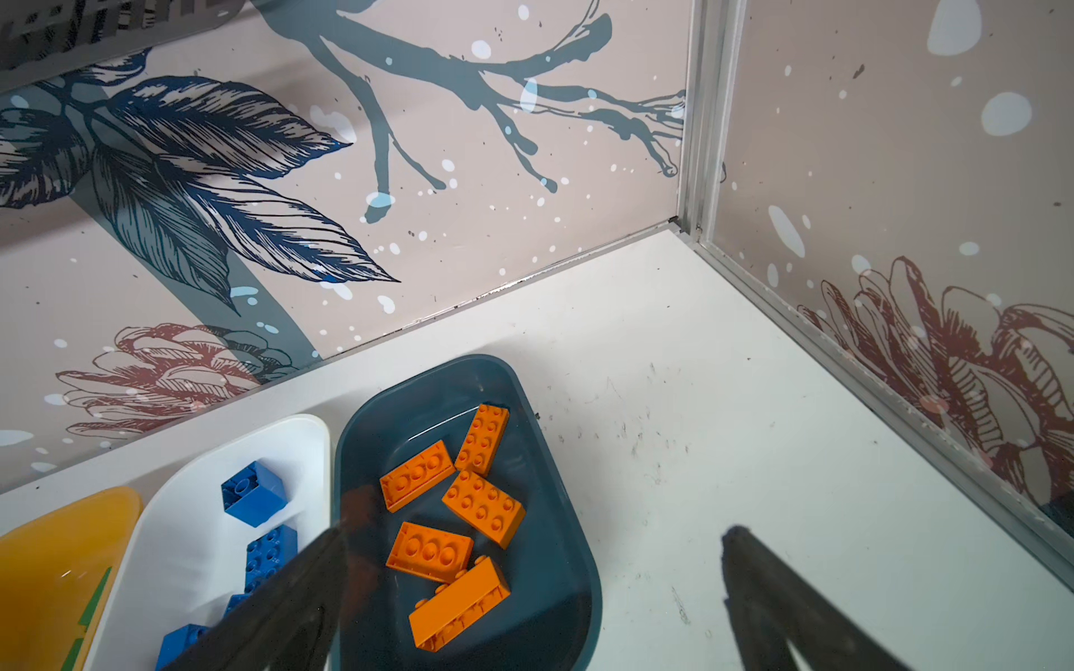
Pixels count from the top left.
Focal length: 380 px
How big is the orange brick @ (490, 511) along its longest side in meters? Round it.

About 0.06 metres

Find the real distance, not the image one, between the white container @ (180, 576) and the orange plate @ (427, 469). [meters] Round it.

About 0.22 metres

